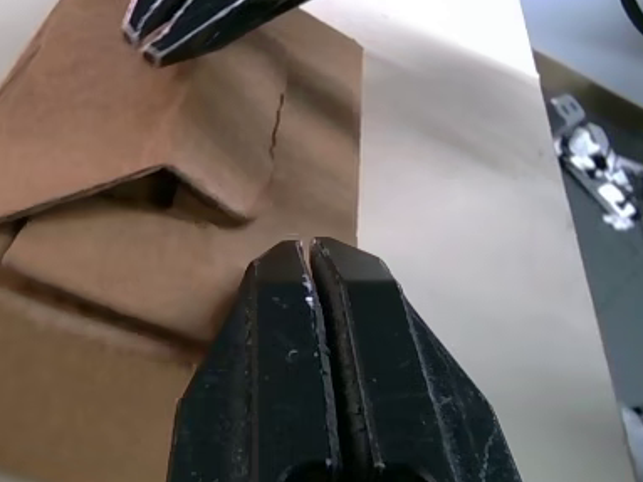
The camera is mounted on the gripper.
### Pixel <282, 412>: less than 0.03 m from camera?
no

### how about pixel <326, 244>, is it farther than 0.053 m from the camera
yes

### Looking from the camera, how much further away is pixel <358, 116> than pixel <36, 271>, in m? Digits only.
0.059

### How much distance separates the camera from pixel <501, 99>, in m? Digits only.
0.316

### Judging from the image, how far is pixel <350, 420> from pixel <501, 99>, in m? Digits only.
0.278

### Need depth of pixel <210, 121> from the camera. Report lengths in m. Digits only.
0.110

